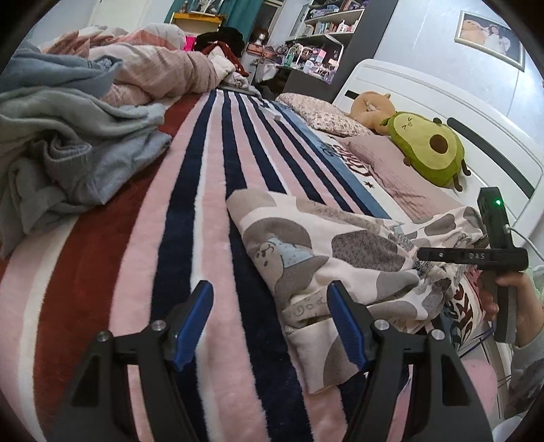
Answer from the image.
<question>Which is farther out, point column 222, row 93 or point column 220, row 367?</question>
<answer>The farther one is point column 222, row 93.</answer>
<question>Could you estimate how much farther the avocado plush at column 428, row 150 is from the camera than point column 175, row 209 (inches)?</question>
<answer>Around 14.1 inches, I think.</answer>
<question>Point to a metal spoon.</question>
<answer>I can't see the metal spoon here.</answer>
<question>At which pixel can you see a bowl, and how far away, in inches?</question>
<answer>I can't find the bowl in this picture.</answer>
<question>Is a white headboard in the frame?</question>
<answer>yep</answer>
